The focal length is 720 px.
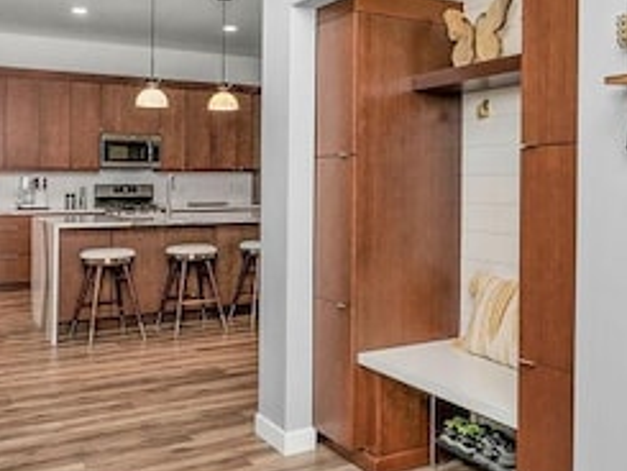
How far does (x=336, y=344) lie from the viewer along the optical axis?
3.43 m

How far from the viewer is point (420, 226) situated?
348cm

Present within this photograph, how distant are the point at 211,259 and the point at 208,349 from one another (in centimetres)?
100

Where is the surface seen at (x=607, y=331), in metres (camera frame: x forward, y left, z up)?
(1.96, -0.78, -0.24)

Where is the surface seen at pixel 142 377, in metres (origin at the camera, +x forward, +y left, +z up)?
(4.84, 1.12, -0.90)

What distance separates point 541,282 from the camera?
93.2 inches

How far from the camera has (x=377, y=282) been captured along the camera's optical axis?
3368mm

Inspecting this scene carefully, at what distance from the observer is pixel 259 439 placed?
376 cm

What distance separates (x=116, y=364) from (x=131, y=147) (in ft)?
14.4

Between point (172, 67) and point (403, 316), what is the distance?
7.28 m

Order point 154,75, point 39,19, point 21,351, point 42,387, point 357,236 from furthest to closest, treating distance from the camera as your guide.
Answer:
point 154,75 > point 39,19 > point 21,351 > point 42,387 > point 357,236

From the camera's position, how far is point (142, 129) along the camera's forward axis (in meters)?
9.01

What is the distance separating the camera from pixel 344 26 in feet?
10.7

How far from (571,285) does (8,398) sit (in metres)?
3.46

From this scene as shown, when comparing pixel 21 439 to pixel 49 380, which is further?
pixel 49 380

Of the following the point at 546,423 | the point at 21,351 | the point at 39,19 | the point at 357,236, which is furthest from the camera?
the point at 39,19

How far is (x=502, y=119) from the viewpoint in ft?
10.8

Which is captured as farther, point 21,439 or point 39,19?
point 39,19

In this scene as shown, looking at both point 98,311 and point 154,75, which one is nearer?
point 98,311

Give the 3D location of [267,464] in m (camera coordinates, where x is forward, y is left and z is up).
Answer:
(3.46, 0.21, -1.03)

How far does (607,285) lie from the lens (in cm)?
194

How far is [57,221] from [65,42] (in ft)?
12.1

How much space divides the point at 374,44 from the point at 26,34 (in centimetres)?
686
